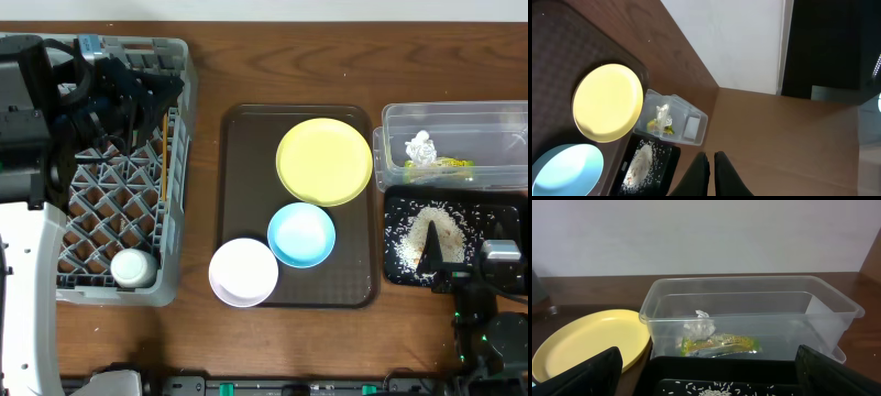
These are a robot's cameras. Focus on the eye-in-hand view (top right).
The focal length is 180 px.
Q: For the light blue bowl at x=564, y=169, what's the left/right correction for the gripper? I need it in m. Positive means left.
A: +0.287
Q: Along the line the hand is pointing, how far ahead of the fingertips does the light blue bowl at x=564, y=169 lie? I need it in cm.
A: 18.2
